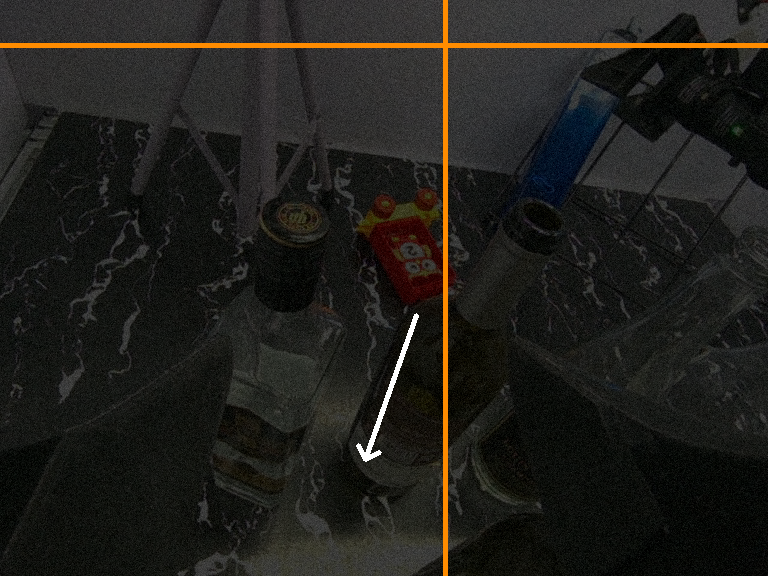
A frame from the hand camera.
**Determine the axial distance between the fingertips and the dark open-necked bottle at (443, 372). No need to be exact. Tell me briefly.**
I'd say 0.05 m.

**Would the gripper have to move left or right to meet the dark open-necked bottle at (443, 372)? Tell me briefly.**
Right, I think.

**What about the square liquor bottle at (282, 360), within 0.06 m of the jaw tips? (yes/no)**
No

